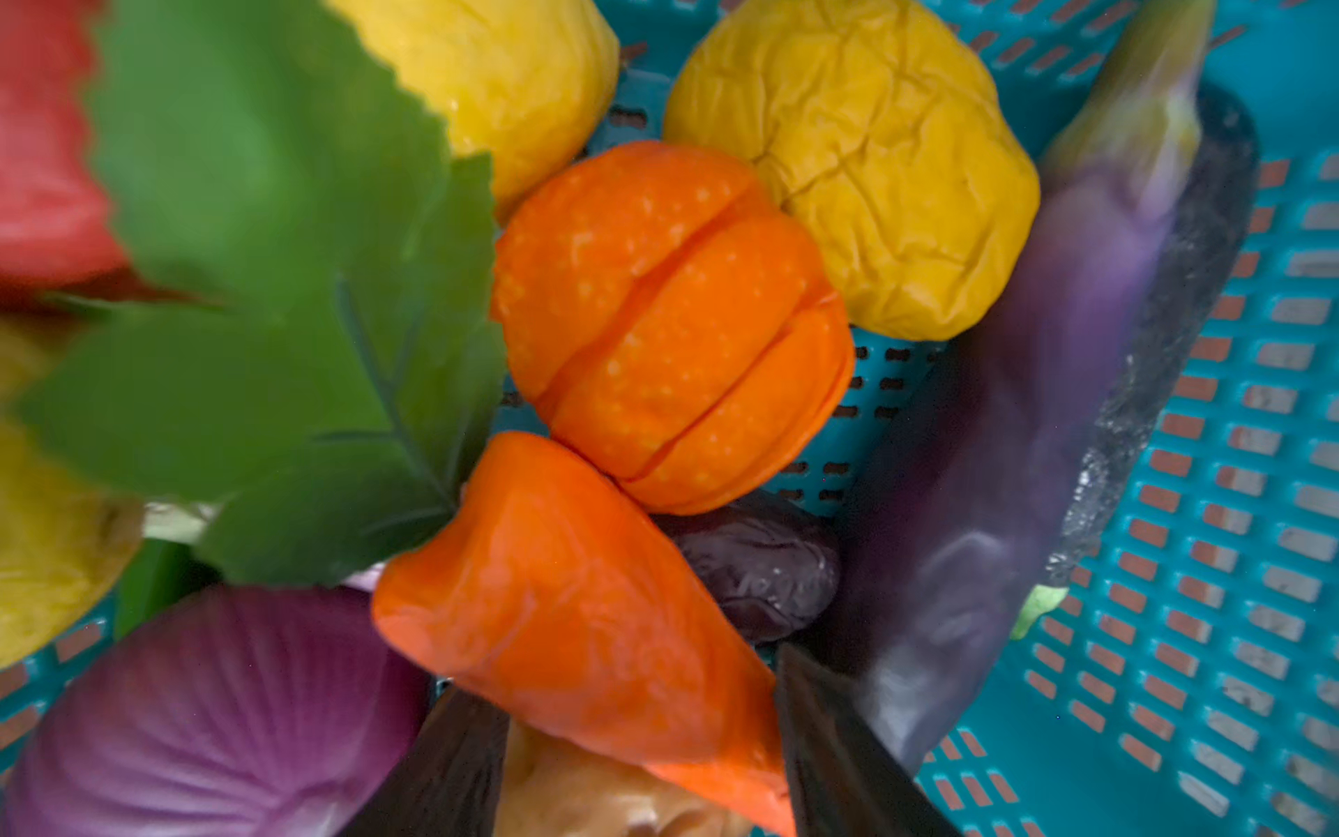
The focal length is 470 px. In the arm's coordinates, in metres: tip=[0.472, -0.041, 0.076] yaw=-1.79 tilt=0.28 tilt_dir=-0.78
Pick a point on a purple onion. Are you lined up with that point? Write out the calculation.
Purple onion: at (217, 710)
Where the gripper would land: (636, 676)
Offset right in the image ~ -0.079 m
Offset up in the image ~ -0.001 m
Image right, in the arm's axes = (cos(yaw), sin(yaw)) = (cos(-1.79), sin(-1.79)) = (-0.217, -0.976)
Image up, in the arm's axes = (-sin(yaw), cos(yaw)) = (0.976, -0.217)
Move = offset right * image right + offset up * image up = -0.079 * (-0.217, -0.976) + (-0.001) * (0.976, -0.217) = (0.016, 0.077) m
New position = tip + move = (0.472, -0.041) + (0.016, 0.077) = (0.488, 0.036) m
Length of the move = sqrt(0.016**2 + 0.077**2) = 0.079 m
Lined up (within 0.02 m)? 0.079 >= 0.02, so no
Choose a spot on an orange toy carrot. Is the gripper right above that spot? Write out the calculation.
Orange toy carrot: at (579, 602)
Where the gripper would land: (636, 676)
Offset right in the image ~ -0.011 m
Offset up in the image ~ 0.031 m
Image right, in the arm's axes = (cos(yaw), sin(yaw)) = (cos(-1.79), sin(-1.79)) = (-0.217, -0.976)
Image up, in the arm's axes = (-sin(yaw), cos(yaw)) = (0.976, -0.217)
Move = offset right * image right + offset up * image up = -0.011 * (-0.217, -0.976) + 0.031 * (0.976, -0.217) = (0.033, 0.004) m
New position = tip + move = (0.472, -0.041) + (0.033, 0.004) = (0.505, -0.037) m
Length of the move = sqrt(0.033**2 + 0.004**2) = 0.033 m
Lined up (within 0.02 m)? 0.033 >= 0.02, so no
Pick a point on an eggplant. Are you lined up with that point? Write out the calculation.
Eggplant: at (1050, 434)
Where the gripper would land: (636, 676)
Offset right in the image ~ 0.093 m
Offset up in the image ~ 0.042 m
Image right, in the arm's axes = (cos(yaw), sin(yaw)) = (cos(-1.79), sin(-1.79)) = (-0.217, -0.976)
Image up, in the arm's axes = (-sin(yaw), cos(yaw)) = (0.976, -0.217)
Move = offset right * image right + offset up * image up = 0.093 * (-0.217, -0.976) + 0.042 * (0.976, -0.217) = (0.021, -0.100) m
New position = tip + move = (0.472, -0.041) + (0.021, -0.100) = (0.493, -0.141) m
Length of the move = sqrt(0.021**2 + (-0.100)**2) = 0.102 m
Lined up (within 0.02 m)? 0.102 >= 0.02, so no
